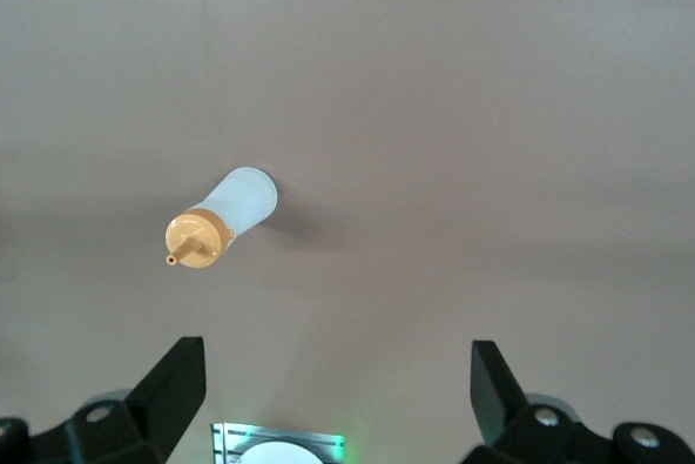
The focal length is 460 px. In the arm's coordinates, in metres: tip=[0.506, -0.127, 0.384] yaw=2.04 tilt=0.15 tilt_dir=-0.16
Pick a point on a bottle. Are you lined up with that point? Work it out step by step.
Bottle: pixel (224, 219)
Spot straight below the gripper: (388, 156)
Gap right in the image ≈ -0.150 m
Gap up in the image ≈ -0.037 m
Image right, in the arm's axes = (cos(yaw), sin(yaw)) = (cos(2.04), sin(2.04)) = (-0.452, 0.892)
Image up, in the arm's axes = (-sin(yaw), cos(yaw)) = (-0.892, -0.452)
Move = gap right * image right + gap up * image up = -0.150 * (-0.452, 0.892) + (-0.037) * (-0.892, -0.452) = (0.101, -0.117) m
New position = tip + move = (0.506, -0.127) + (0.101, -0.117) = (0.607, -0.244) m
Distance to move = sqrt(0.101^2 + (-0.117)^2) = 0.155 m
Lined up (within 0.02 m)? 0.155 >= 0.02, so no
